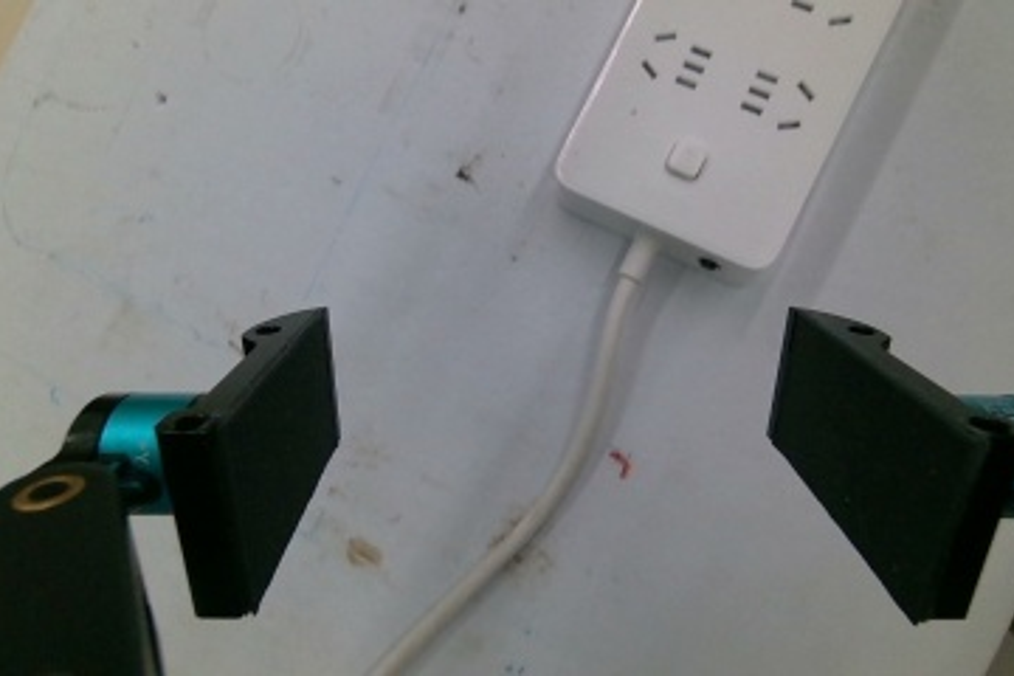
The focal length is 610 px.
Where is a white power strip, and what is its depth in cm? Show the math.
Location: (730, 77)
Edge pixels: (615, 47), (828, 150)
Apparent size = sqrt((828 - 615)^2 + (150 - 47)^2) = 237 px
True size: about 8.5 cm
Distance = focal length * true size / apparent size = 610 * 8.5 / 237 = 21.9 cm
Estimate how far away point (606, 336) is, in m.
0.23
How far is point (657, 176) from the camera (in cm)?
22.0
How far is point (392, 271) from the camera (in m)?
0.26
